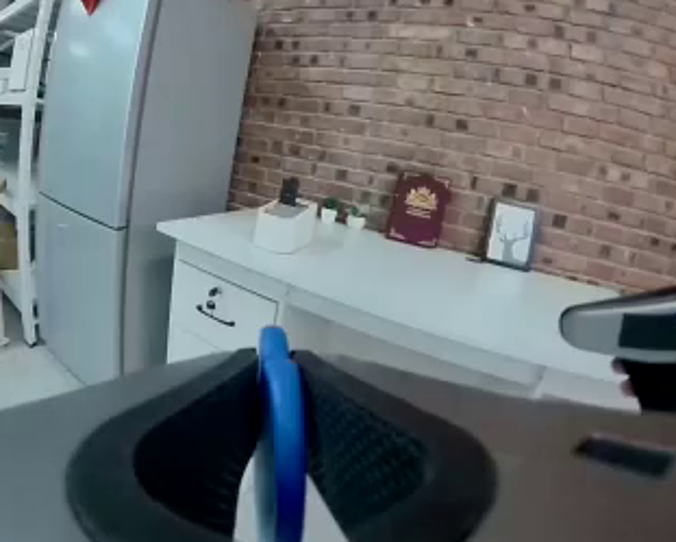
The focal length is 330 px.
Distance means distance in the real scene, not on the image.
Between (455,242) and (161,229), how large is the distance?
0.903 metres

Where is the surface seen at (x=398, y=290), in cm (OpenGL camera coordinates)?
(12.2, -4.1, -68.0)

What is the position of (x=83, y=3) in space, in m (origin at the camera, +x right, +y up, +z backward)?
(-0.745, 0.772, -0.574)

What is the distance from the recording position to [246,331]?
74.7 centimetres

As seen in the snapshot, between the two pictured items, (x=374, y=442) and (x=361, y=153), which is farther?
(x=361, y=153)

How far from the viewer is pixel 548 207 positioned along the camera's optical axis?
0.987m

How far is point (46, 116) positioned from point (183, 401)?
50.77 inches

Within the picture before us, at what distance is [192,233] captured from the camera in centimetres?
72.0

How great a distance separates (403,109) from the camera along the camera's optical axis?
3.383 ft

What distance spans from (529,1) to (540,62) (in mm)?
216

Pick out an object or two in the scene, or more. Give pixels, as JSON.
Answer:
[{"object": "container", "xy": [281, 218]}]

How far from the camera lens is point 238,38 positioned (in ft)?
3.100

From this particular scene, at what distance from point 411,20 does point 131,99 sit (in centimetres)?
95.6

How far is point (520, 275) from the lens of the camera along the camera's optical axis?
37.65 inches

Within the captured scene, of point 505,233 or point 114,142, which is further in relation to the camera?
point 505,233

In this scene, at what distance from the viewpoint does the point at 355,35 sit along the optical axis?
3.266 ft

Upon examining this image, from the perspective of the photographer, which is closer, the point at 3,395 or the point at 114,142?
the point at 114,142

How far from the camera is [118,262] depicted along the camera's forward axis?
816mm
